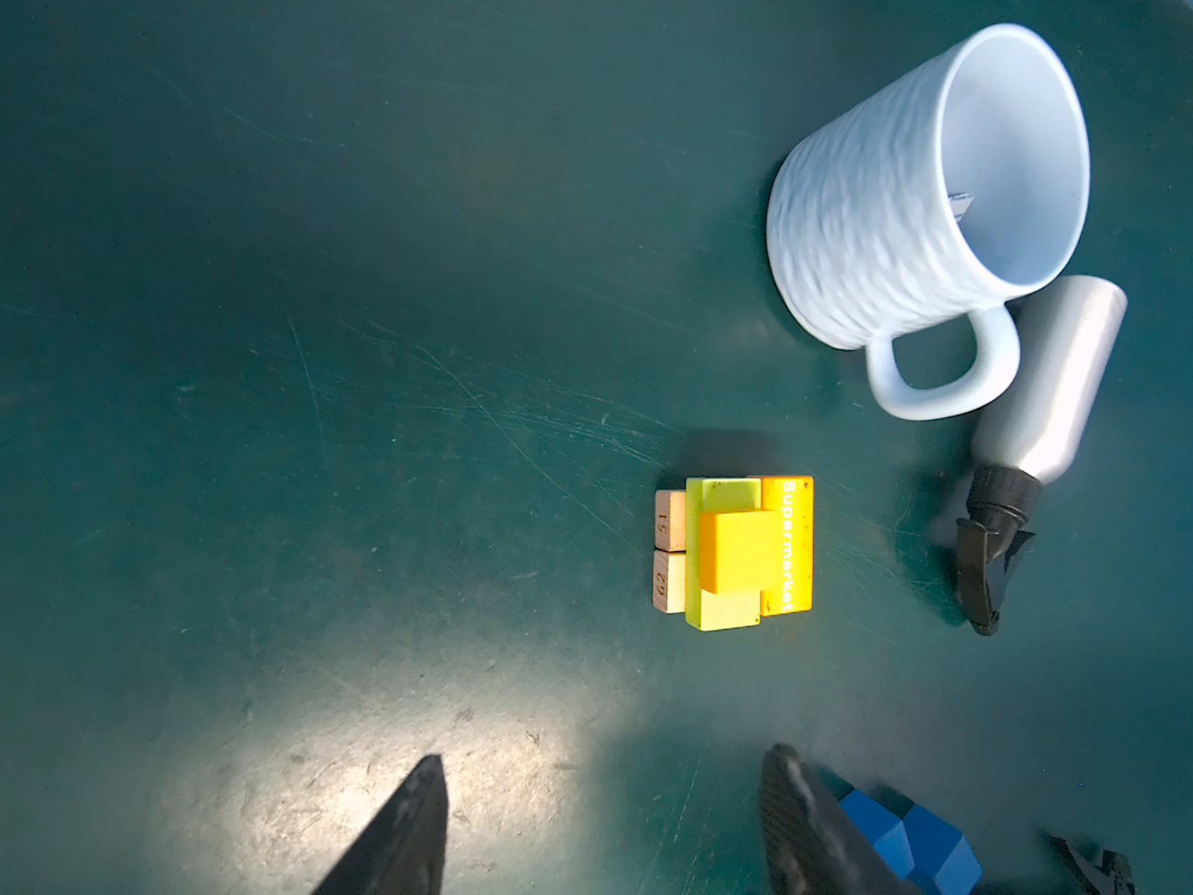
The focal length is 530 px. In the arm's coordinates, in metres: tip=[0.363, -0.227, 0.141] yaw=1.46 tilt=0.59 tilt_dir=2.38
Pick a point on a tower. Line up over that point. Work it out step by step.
Tower: pixel (734, 552)
Going straight down, the gripper lands at: (476, 605)
Gap right in the picture ≈ 0.093 m
Gap up in the picture ≈ 0.020 m
Picture right, in the arm's axes = (cos(yaw), sin(yaw)) = (cos(1.46), sin(1.46)) = (0.111, 0.994)
Picture up, in the arm's axes = (-sin(yaw), cos(yaw)) = (-0.994, 0.111)
Move = gap right × picture right + gap up × picture up = 0.093 × (0.111, 0.994) + 0.020 × (-0.994, 0.111) = (-0.010, 0.095) m
Goal = tip + move = (0.363, -0.227) + (-0.010, 0.095) = (0.353, -0.132) m
Length of the move = √((-0.010)² + 0.095²) = 0.096 m
Lined up already (within 0.02 m)? 0.096 ≥ 0.02, so no
